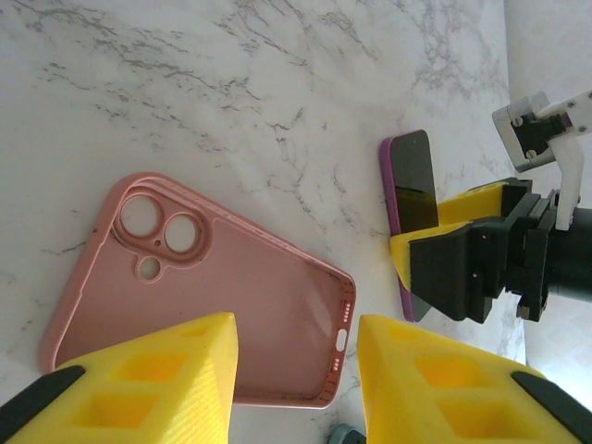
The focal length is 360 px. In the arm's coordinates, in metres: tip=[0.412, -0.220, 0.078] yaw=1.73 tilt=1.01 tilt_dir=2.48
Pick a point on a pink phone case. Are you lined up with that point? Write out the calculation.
Pink phone case: at (240, 305)
Going straight down, the gripper lands at: (171, 307)
Offset right in the picture ≈ 0.035 m
Offset up in the picture ≈ -0.003 m
Picture right, in the arm's axes = (cos(yaw), sin(yaw)) = (cos(1.73), sin(1.73)) = (-0.159, 0.987)
Picture up, in the arm's axes = (-sin(yaw), cos(yaw)) = (-0.987, -0.159)
Move = offset right × picture right + offset up × picture up = 0.035 × (-0.159, 0.987) + (-0.003) × (-0.987, -0.159) = (-0.003, 0.035) m
Target = tip + move = (0.412, -0.220) + (-0.003, 0.035) = (0.409, -0.185) m
Length of the move = √((-0.003)² + 0.035²) = 0.035 m
Lined up (within 0.02 m)? 0.035 ≥ 0.02, so no
